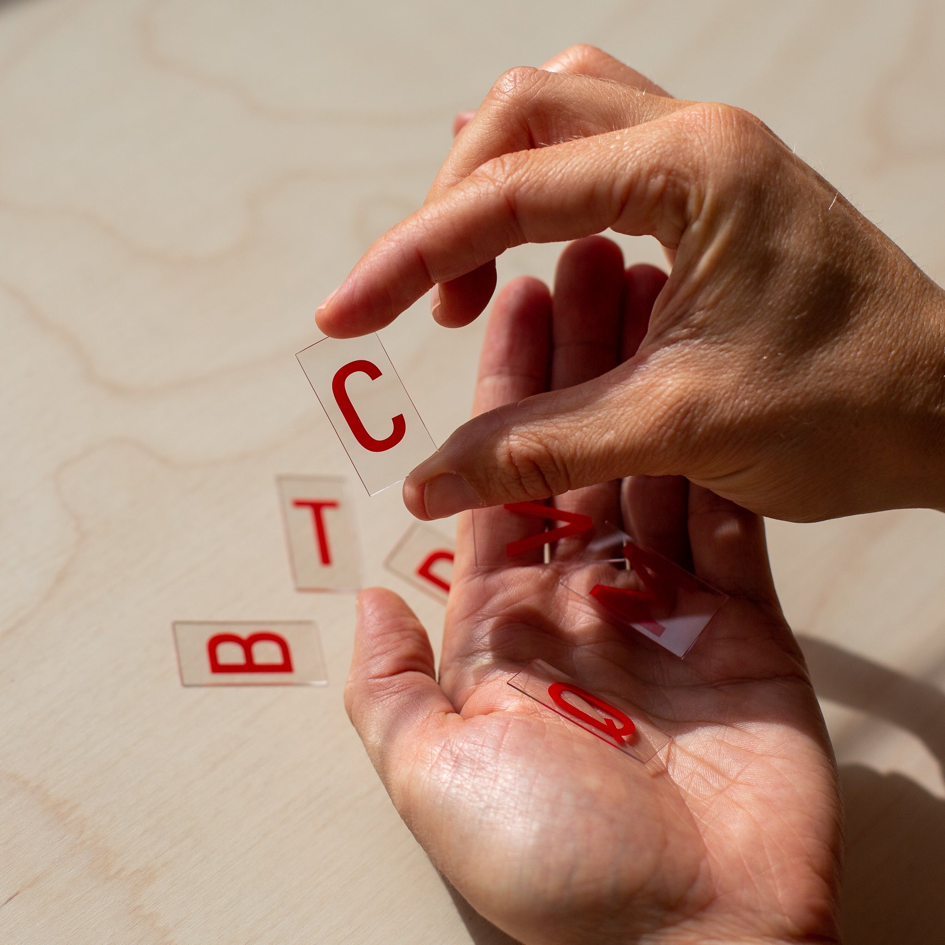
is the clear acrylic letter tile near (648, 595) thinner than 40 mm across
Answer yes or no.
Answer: Yes
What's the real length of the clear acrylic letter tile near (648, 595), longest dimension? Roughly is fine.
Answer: 34 mm
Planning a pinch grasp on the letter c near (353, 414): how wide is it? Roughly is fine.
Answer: 13 mm
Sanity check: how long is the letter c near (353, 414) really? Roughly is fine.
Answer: 20 mm
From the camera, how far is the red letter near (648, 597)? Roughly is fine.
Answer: 295 mm
